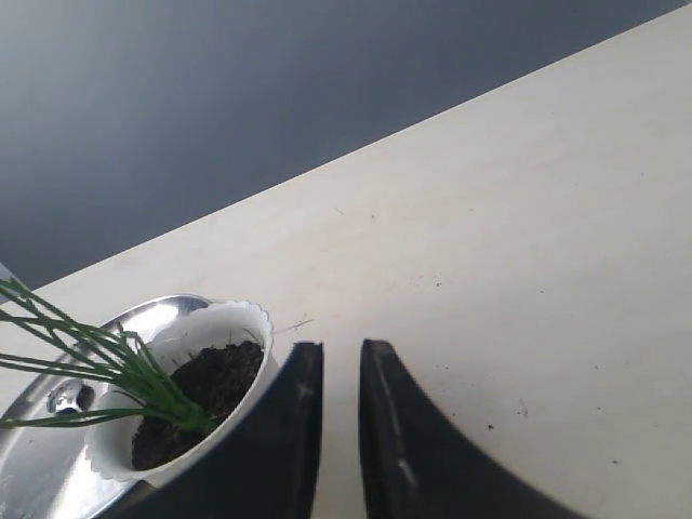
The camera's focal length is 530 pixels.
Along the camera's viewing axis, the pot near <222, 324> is 35.7 centimeters out.
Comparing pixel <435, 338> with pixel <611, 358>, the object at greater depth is pixel <435, 338>.
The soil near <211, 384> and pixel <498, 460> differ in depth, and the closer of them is pixel <498, 460>.
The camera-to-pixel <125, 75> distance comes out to 91.4 centimeters.
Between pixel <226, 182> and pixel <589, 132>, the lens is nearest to pixel <589, 132>.
